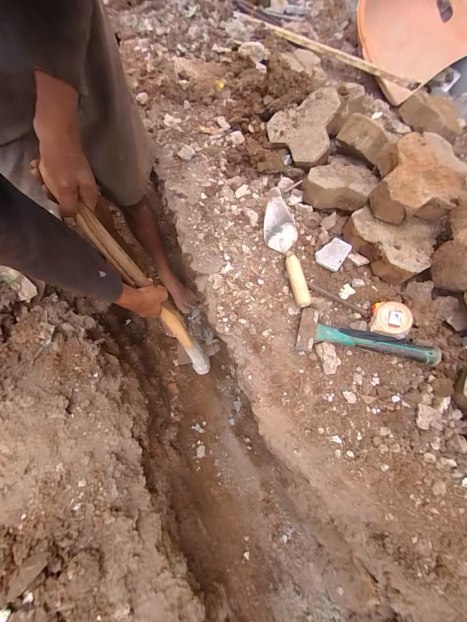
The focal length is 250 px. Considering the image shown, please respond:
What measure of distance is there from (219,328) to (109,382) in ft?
0.957

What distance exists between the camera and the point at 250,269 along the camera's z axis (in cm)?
64.0

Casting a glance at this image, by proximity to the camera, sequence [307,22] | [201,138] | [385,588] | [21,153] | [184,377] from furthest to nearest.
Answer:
[307,22], [184,377], [201,138], [385,588], [21,153]

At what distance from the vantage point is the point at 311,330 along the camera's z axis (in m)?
0.569

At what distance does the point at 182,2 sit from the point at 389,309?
4.655ft

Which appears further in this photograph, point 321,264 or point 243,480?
point 243,480

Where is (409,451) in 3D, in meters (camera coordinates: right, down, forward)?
(0.370, 0.296, 0.525)

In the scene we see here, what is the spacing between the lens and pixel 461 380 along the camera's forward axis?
0.517m

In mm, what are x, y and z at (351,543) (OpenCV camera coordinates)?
(260, 515, 552)

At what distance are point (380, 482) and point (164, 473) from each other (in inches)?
20.17

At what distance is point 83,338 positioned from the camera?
58.4 cm

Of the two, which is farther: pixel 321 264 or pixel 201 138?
pixel 201 138

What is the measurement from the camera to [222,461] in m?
0.832

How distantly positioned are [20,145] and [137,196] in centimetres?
24.7

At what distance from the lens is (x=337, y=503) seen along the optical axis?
561 mm

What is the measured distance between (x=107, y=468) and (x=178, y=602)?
1.028 ft

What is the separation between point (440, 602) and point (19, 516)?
2.594 feet

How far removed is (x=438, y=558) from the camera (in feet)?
1.591

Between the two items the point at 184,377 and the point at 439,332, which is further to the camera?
the point at 184,377

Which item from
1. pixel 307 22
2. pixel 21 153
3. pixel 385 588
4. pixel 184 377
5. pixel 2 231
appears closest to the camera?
pixel 2 231

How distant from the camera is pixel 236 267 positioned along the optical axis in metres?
0.642

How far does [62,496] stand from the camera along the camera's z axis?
1.501 ft

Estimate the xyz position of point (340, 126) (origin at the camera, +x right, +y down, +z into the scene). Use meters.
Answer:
(0.318, -0.548, 0.733)
